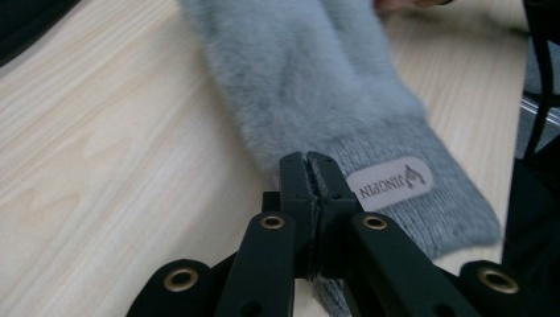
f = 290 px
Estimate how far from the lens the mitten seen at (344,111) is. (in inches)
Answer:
5.5 in
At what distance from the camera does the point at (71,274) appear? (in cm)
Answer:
14.3 cm
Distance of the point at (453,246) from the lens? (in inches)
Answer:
4.3 in
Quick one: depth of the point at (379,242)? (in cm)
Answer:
6.5 cm
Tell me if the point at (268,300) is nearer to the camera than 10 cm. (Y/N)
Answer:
Y
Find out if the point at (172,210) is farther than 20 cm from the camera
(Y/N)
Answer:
N
